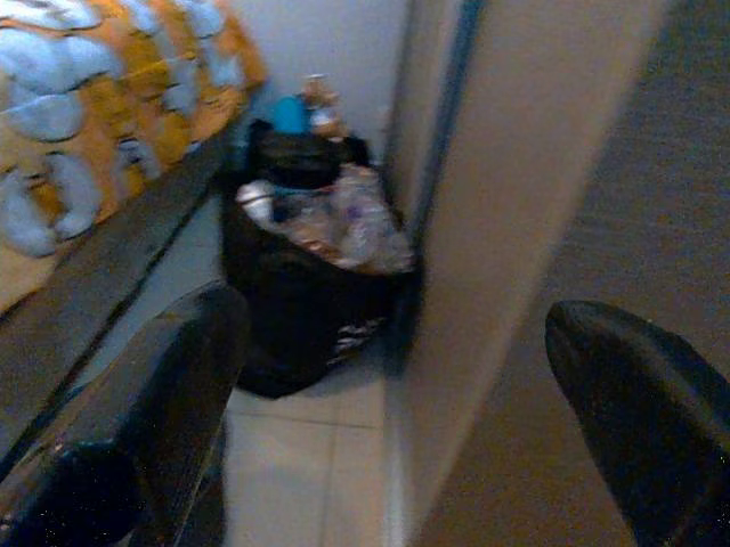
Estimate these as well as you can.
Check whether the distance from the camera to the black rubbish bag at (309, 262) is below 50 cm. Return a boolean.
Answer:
False
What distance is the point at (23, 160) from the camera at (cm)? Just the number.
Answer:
64.7
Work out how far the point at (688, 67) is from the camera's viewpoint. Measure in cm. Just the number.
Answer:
24.2
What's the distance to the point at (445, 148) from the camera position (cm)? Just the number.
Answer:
84.0
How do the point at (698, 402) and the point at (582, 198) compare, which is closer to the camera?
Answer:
point at (698, 402)
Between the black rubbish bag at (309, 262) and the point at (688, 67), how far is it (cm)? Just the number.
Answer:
65.5
